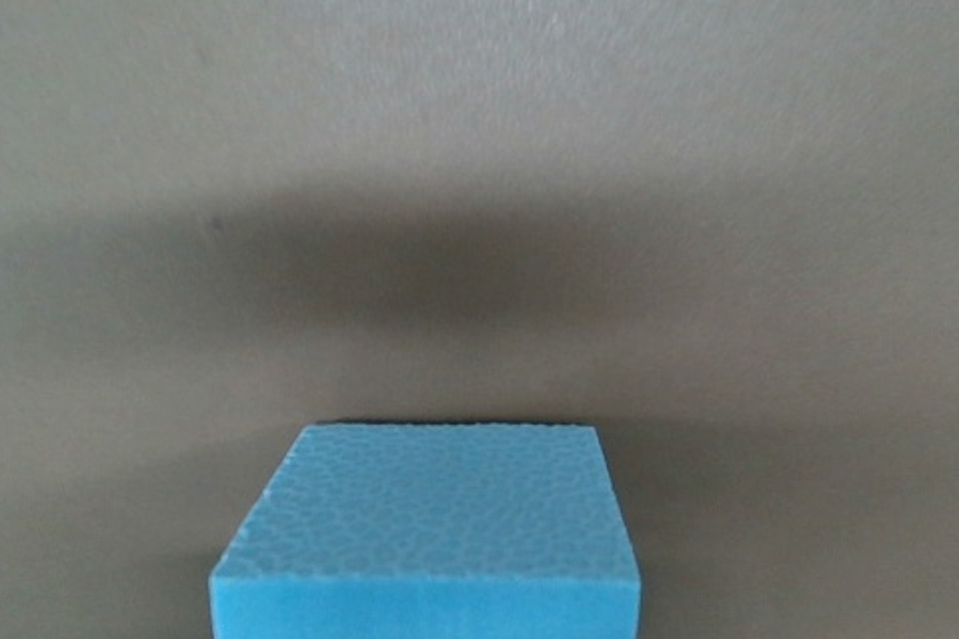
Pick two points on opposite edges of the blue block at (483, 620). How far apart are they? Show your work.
Real size: about 6.0 cm
Endpoints: (213, 620), (635, 620)
Size in the image = 635 - 213 = 422 px
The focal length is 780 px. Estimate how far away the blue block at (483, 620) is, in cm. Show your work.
Distance from the camera = focal length * real size / size in the image = 780 * 6.0 / 422 = 11.1 cm
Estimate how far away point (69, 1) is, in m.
0.134
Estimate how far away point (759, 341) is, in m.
0.156
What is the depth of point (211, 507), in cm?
16.5
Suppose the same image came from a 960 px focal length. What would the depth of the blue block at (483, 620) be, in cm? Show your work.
Distance from the camera = focal length * real size / size in the image = 960 * 6.0 / 422 = 13.6 cm
